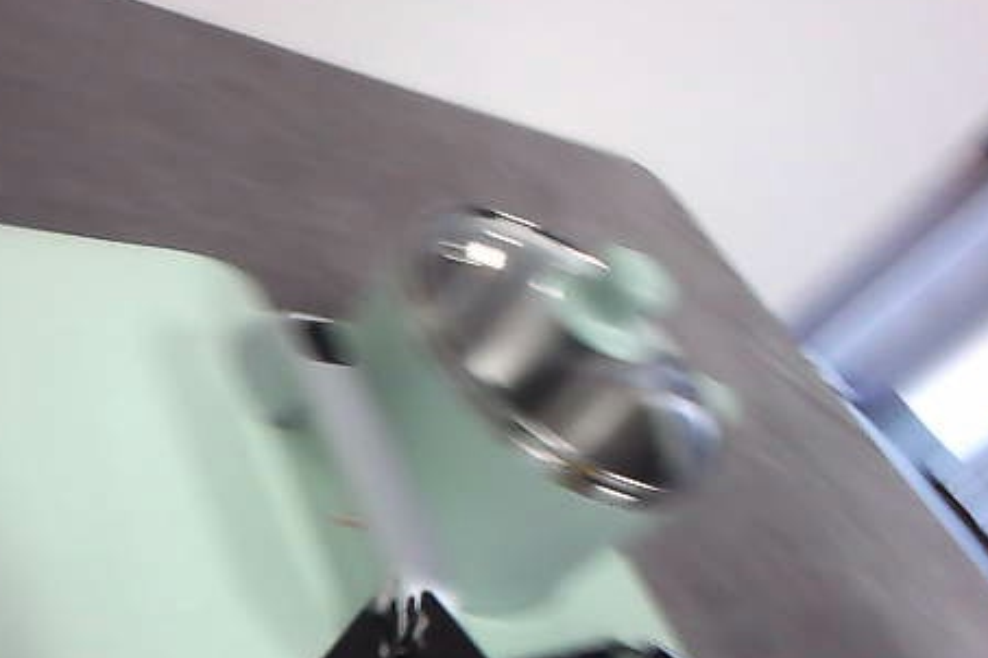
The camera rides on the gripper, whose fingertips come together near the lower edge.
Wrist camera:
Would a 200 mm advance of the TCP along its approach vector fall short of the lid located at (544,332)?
yes

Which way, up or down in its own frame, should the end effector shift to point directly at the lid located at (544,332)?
down

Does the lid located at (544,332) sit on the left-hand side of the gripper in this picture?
no

